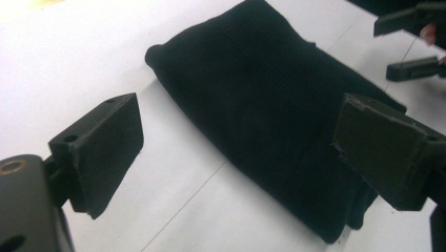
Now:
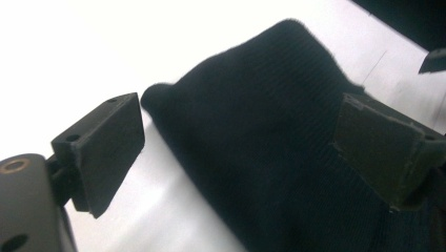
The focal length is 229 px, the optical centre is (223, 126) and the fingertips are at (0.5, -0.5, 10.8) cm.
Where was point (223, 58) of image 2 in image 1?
[204, 26]
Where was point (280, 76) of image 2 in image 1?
[247, 37]
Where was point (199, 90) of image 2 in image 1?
[185, 48]
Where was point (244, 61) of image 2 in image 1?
[220, 28]
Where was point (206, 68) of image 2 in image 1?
[191, 34]
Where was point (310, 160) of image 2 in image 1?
[270, 91]
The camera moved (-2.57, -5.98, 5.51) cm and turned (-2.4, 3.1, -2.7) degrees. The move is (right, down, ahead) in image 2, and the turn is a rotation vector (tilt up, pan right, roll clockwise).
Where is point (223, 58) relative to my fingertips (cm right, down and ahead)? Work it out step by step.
Same point in image 1: (204, 26)
Lens distortion: small
Without the rotation = (204, 26) rotated by (2.4, -3.1, 2.7) degrees = (196, 13)
Disparity in y = 13 - 58 = -45 px
Pixels from centre = 13 - 126 = -113 px
Depth = (focal length * move down - pixels from centre * move ahead) / disparity = (229 * (-5.98) - (-113) * 5.51) / (-45) = (-1369.42 - (-622.63)) / (-45) = -746.79 / (-45) = 16.6 cm
Right of the camera = (x - centre x) * depth / focal length = (223 - 223) * 16.6 / 229 = 0.0 cm
Down from the camera = (y - centre y) * depth / focal length = (58 - 126) * 16.6 / 229 = -4.9 cm
Offset = (right, down, depth) - fingertips = (0.0, -4.9, 16.6) - (0.5, -0.5, 10.8) = (-0.5, -4.4, 5.8) cm
Would the fingertips close on that exact spot? no
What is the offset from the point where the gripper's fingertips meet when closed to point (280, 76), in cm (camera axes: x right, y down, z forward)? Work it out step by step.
Same point in image 1: (247, 37)
Lens distortion: small
Without the rotation = (247, 37) rotated by (2.4, -3.1, 2.7) degrees = (239, 27)
Disparity in y = 27 - 76 = -49 px
Pixels from centre = 27 - 126 = -99 px
Depth = (focal length * move down - pixels from centre * move ahead) / disparity = (229 * (-5.98) - (-99) * 5.51) / (-49) = (-1369.42 - (-545.49)) / (-49) = -823.93 / (-49) = 16.8 cm
Right of the camera = (x - centre x) * depth / focal length = (280 - 223) * 16.8 / 229 = 4.2 cm
Down from the camera = (y - centre y) * depth / focal length = (76 - 126) * 16.8 / 229 = -3.7 cm
Offset = (right, down, depth) - fingertips = (4.2, -3.7, 16.8) - (0.5, -0.5, 10.8) = (3.7, -3.2, 6.0) cm
Would the fingertips close on that exact spot? no
